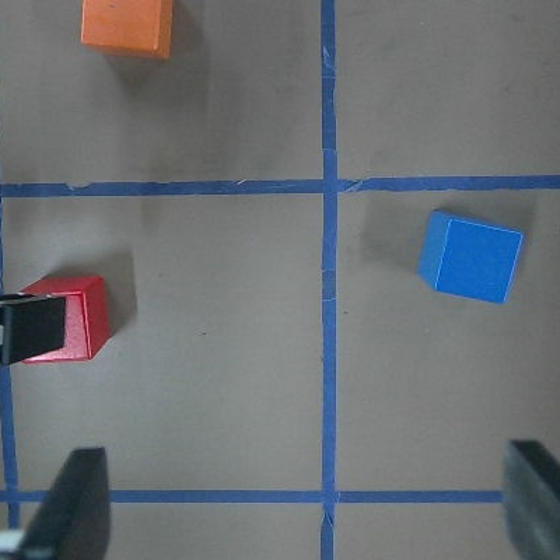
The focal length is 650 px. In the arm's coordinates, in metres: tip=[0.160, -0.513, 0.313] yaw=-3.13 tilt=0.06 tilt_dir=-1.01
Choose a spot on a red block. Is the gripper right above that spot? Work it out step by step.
Red block: at (87, 335)
Where the gripper would land: (284, 274)
Error right in the picture ~ -0.133 m
Error up in the picture ~ -0.031 m
Picture right, in the arm's axes = (cos(yaw), sin(yaw)) = (cos(-3.13), sin(-3.13)) = (-1.000, -0.012)
Picture up, in the arm's axes = (-sin(yaw), cos(yaw)) = (0.012, -1.000)
Move = error right * picture right + error up * picture up = -0.133 * (-1.000, -0.012) + (-0.031) * (0.012, -1.000) = (0.133, 0.033) m
Goal = tip + move = (0.160, -0.513) + (0.133, 0.033) = (0.293, -0.480) m
Length of the move = sqrt(0.133**2 + 0.033**2) = 0.137 m
Lined up (within 0.02 m)? 0.137 >= 0.02, so no
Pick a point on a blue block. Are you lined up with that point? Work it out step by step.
Blue block: at (469, 255)
Where the gripper would land: (284, 274)
Error right in the picture ~ 0.120 m
Error up in the picture ~ 0.018 m
Picture right, in the arm's axes = (cos(yaw), sin(yaw)) = (cos(-3.13), sin(-3.13)) = (-1.000, -0.012)
Picture up, in the arm's axes = (-sin(yaw), cos(yaw)) = (0.012, -1.000)
Move = error right * picture right + error up * picture up = 0.120 * (-1.000, -0.012) + 0.018 * (0.012, -1.000) = (-0.120, -0.019) m
Goal = tip + move = (0.160, -0.513) + (-0.120, -0.019) = (0.040, -0.532) m
Length of the move = sqrt((-0.120)**2 + (-0.019)**2) = 0.121 m
Lined up (within 0.02 m)? 0.121 >= 0.02, so no
